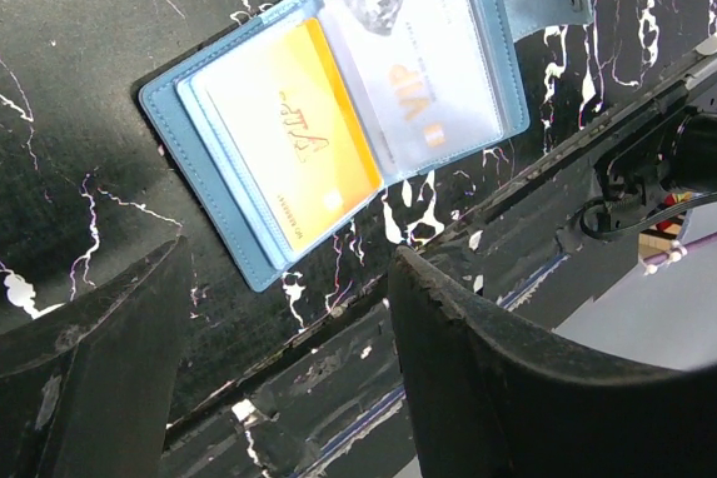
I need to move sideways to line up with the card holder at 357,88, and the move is 0.029 m right.
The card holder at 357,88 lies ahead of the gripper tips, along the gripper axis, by 0.099 m.
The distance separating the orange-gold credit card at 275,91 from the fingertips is 0.084 m.
